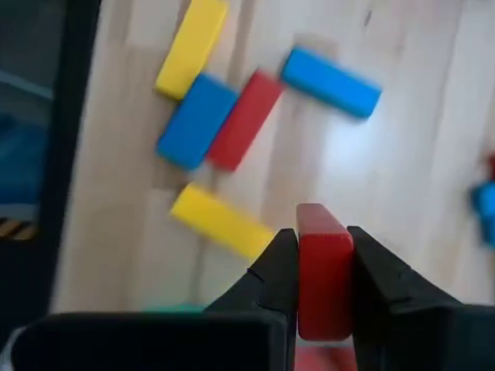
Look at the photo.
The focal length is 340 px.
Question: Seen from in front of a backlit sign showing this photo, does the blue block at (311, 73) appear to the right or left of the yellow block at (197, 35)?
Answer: right

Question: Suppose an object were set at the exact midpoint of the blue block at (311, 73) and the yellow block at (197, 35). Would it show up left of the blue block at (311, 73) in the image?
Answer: yes

